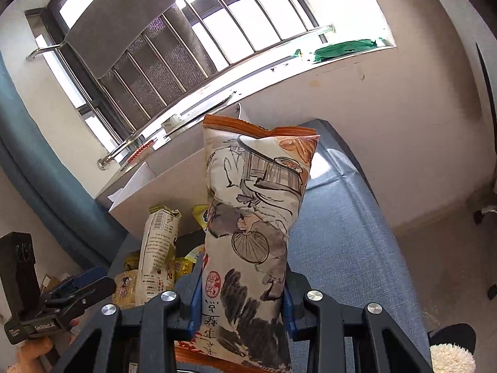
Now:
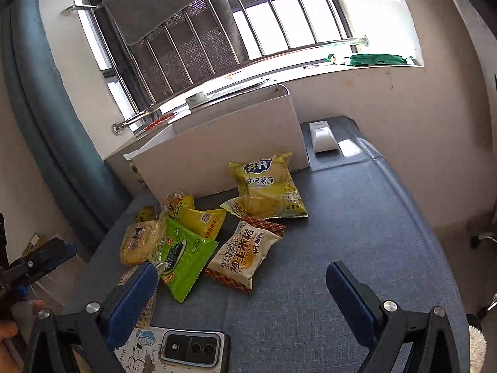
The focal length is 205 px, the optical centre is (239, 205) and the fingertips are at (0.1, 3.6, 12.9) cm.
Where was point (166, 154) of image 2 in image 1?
[144, 199]
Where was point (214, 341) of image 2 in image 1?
out of view
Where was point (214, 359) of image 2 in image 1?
out of view
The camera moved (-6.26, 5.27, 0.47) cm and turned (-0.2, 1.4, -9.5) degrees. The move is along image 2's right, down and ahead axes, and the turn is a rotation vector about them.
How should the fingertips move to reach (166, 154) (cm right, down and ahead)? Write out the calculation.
Same point in image 1: (144, 199)
Lens distortion: too large to triangulate
Estimated depth ≈ 30.6 cm
Right of the camera ≈ -11.7 cm
Down from the camera ≈ -8.2 cm
From the fingertips = (right, down, depth) - fingertips = (-11.7, -8.2, 30.6) - (0.1, 3.6, 12.9) = (-11.8, -11.8, 17.7) cm
If I closed now, would that point be between the fingertips? no
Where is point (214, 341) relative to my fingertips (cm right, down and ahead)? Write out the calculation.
Same point in image 1: out of view, so can't triangulate
Estimated depth ≈ 14.0 cm
Right of the camera ≈ -2.0 cm
Down from the camera ≈ 11.1 cm
From the fingertips = (right, down, depth) - fingertips = (-2.0, 11.1, 14.0) - (0.1, 3.6, 12.9) = (-2.1, 7.5, 1.1) cm
If I closed now, would that point be between the fingertips? no
